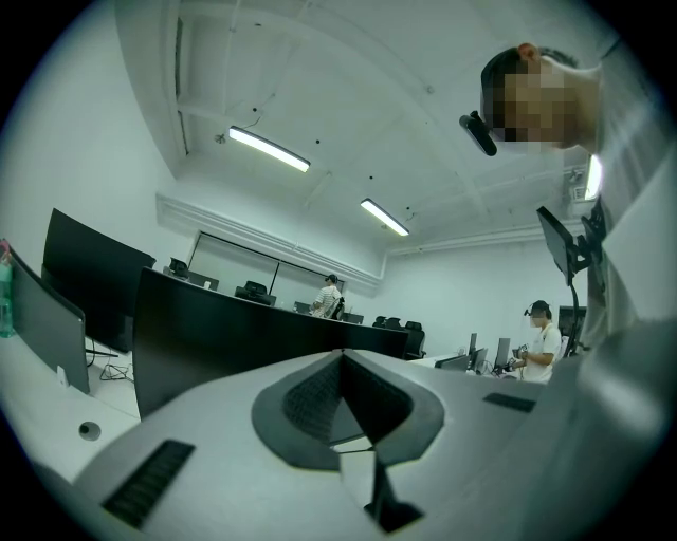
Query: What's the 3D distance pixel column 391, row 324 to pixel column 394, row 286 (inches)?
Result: 60.5 inches
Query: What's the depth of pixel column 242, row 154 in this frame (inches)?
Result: 92.2 inches
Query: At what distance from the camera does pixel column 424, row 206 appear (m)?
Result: 2.795 meters
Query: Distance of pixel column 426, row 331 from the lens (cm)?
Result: 307.9 centimeters
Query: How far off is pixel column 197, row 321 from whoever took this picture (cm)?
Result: 20.6 centimeters
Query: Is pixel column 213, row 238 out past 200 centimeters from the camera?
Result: Yes
